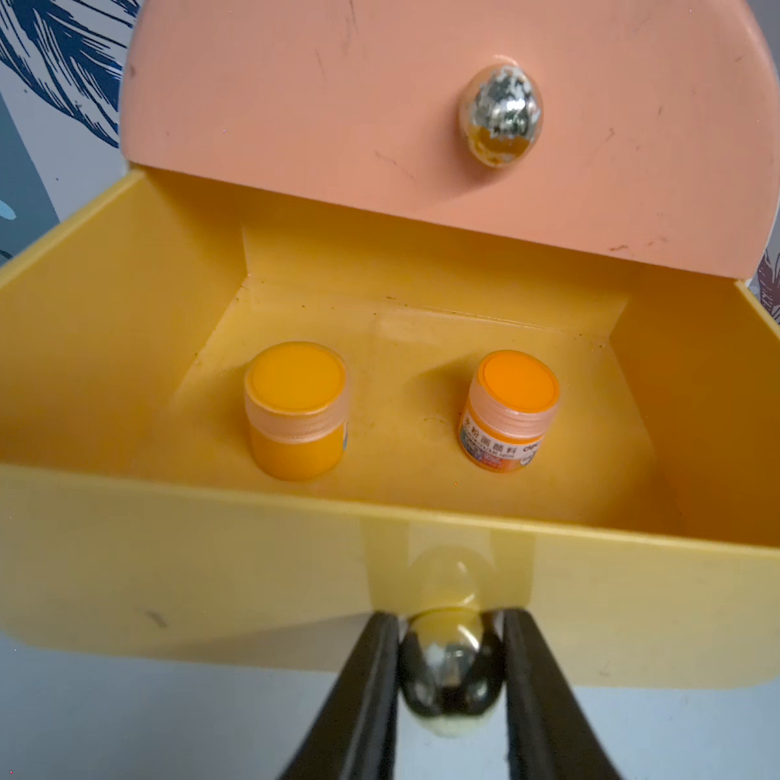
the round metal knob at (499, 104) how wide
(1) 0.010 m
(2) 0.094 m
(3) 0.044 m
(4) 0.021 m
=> (4)
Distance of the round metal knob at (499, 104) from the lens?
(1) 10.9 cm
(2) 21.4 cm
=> (1)
